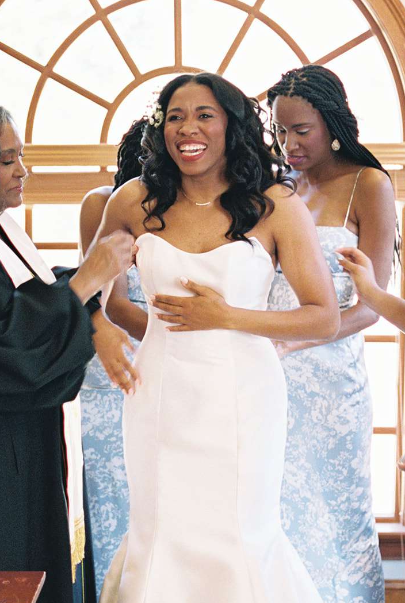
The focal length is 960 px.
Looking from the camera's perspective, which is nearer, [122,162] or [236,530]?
[236,530]

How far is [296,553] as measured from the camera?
268 cm

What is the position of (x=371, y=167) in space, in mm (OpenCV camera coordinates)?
(558, -441, 3199)

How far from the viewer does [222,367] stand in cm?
248

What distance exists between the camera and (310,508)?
316 cm

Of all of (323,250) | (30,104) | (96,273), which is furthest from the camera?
(30,104)

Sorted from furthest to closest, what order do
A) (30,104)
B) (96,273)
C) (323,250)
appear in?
1. (30,104)
2. (323,250)
3. (96,273)

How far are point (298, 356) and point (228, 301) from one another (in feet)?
2.26

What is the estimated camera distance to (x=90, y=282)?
2438mm

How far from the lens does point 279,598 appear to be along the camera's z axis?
8.28 ft

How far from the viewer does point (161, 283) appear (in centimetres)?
253

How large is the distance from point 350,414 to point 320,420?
98mm

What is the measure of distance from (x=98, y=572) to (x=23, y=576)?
176 cm

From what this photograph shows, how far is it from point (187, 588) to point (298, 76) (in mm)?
1686

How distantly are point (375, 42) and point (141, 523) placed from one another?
2745 mm

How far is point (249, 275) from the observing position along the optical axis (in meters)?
2.52

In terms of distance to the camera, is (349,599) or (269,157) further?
(349,599)

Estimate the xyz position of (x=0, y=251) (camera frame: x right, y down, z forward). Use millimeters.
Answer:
(-505, -126, 2396)

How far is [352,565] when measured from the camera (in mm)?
3177

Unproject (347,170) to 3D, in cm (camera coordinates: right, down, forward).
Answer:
(48, -44, 322)

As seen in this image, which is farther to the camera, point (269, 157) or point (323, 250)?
point (323, 250)

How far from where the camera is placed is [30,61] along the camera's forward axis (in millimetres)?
4443

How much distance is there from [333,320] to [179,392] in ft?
1.51
